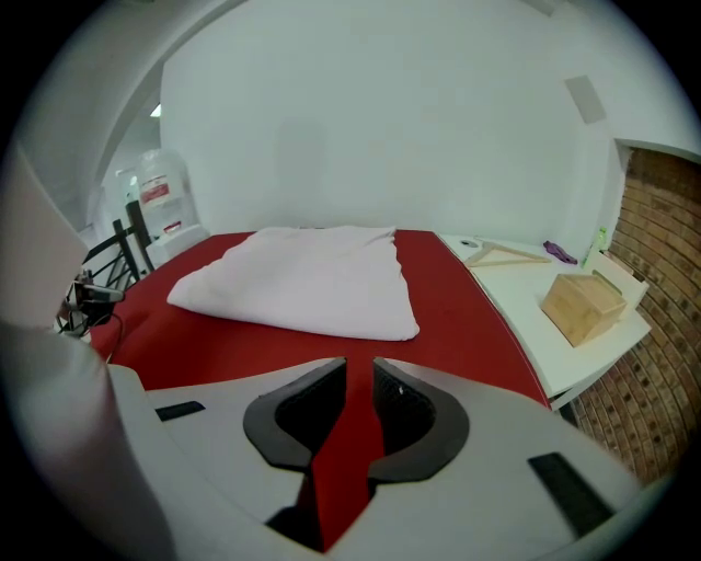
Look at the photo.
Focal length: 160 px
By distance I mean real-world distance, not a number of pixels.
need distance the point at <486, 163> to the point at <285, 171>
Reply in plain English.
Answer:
I'd say 78.6 cm.
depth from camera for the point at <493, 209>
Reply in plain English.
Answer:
It's 52.6 cm away.
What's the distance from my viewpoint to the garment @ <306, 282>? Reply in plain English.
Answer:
I'd say 30.4 cm.
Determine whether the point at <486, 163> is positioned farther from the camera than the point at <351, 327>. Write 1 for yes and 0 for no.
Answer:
1
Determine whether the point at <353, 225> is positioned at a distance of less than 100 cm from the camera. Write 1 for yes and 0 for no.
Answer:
1
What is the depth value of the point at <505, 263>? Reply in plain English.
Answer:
Approximately 37.6 cm.
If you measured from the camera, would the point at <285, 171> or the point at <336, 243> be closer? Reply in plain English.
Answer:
The point at <336, 243> sits closer.
